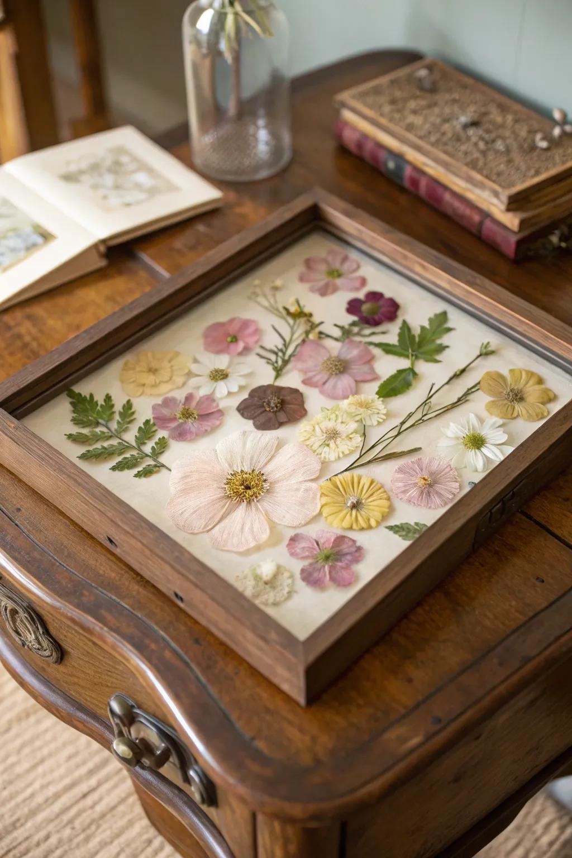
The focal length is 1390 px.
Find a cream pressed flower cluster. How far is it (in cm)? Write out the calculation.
Pixel: (341, 427)
Edges: (307, 446), (382, 403)
Size in the image = √((382 − 307)² + (446 − 403)²) = 86 px
Real size ≈ 4.9 cm
Distance = focal length × real size / size in the image = 1390 × 4.9 / 86 = 79.2 cm
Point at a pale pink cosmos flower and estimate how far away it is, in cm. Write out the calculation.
Pixel: (243, 490)
Edges: (166, 507), (317, 475)
Size in the image = √((317 − 166)² + (507 − 475)²) = 154 px
Real size ≈ 8.4 cm
Distance = focal length × real size / size in the image = 1390 × 8.4 / 154 = 75.8 cm
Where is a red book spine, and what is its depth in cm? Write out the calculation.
Pixel: (429, 190)
Edges: (335, 127), (520, 251)
Size in the image = √((520 − 335)² + (251 − 127)²) = 223 px
Real size ≈ 15.3 cm
Distance = focal length × real size / size in the image = 1390 × 15.3 / 223 = 95.4 cm
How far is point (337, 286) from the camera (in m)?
0.88
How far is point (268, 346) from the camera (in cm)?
84.0
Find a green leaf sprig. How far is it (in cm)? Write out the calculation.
Pixel: (108, 432)
Edges: (67, 395), (169, 470)
Size in the image = √((169 − 67)² + (470 − 395)²) = 127 px
Real size ≈ 7.1 cm
Distance = focal length × real size / size in the image = 1390 × 7.1 / 127 = 77.7 cm
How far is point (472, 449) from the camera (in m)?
0.76
